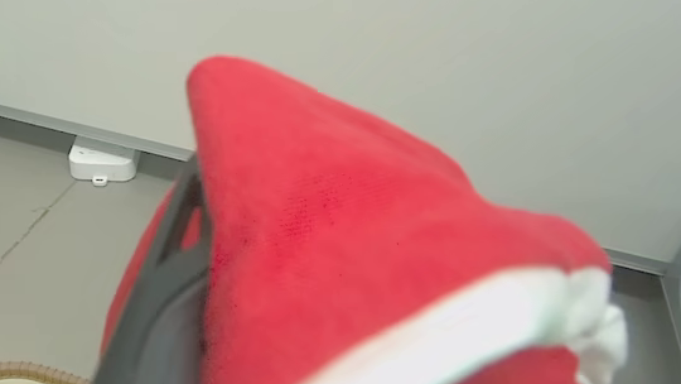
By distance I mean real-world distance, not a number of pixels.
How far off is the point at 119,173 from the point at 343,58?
37.0 cm

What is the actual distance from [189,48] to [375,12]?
21.1 cm

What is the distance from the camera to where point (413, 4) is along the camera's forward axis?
579 millimetres

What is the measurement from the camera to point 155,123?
741mm

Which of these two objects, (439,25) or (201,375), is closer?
(201,375)

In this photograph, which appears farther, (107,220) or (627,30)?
(107,220)

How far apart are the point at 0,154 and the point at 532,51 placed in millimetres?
705

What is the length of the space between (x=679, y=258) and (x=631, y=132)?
167 millimetres

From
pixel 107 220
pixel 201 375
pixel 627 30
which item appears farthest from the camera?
pixel 107 220

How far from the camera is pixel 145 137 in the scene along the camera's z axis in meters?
0.759

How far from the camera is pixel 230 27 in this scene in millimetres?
632

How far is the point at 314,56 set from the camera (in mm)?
635

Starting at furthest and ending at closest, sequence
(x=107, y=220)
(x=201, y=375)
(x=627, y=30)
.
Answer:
(x=107, y=220)
(x=627, y=30)
(x=201, y=375)

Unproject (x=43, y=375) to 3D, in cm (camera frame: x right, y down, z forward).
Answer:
(-21.7, 13.6, 43.5)

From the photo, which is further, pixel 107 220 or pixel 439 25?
pixel 107 220

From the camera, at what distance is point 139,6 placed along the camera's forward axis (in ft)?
2.092

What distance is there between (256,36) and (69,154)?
347 millimetres

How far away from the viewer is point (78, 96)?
742 millimetres

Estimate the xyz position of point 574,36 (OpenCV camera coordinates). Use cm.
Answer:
(20.1, -13.7, 56.9)

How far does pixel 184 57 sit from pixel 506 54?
0.333 m

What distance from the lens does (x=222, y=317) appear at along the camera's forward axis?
0.075 m

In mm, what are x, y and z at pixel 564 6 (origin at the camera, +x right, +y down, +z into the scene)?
(189, -159, 554)

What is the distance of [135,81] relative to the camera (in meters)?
0.705
